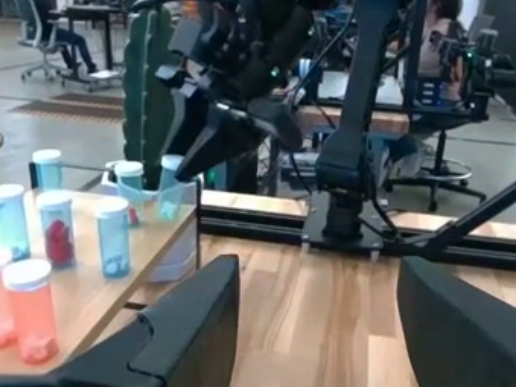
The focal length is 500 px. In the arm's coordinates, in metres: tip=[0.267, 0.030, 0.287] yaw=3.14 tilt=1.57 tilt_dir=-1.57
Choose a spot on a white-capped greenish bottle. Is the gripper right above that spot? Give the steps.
White-capped greenish bottle: pixel (174, 191)
Where the gripper would land: below the picture
Gap right in the picture: about -0.118 m
Gap up in the picture: about 0.380 m
Picture right, in the arm's axes = (cos(yaw), sin(yaw)) = (cos(3.14), sin(3.14)) = (-1.000, 0.002)
Picture up, in the arm's axes = (-sin(yaw), cos(yaw)) = (-0.002, -1.000)
Move = gap right * picture right + gap up * picture up = -0.118 * (-1.000, 0.002) + 0.380 * (-0.002, -1.000) = (0.117, -0.380) m
Target = tip + move = (0.267, 0.030) + (0.117, -0.380) = (0.384, -0.350) m
Length of the move = sqrt(0.117^2 + (-0.380)^2) = 0.398 m
Lined up (within 0.02 m)? 0.398 >= 0.02, so no
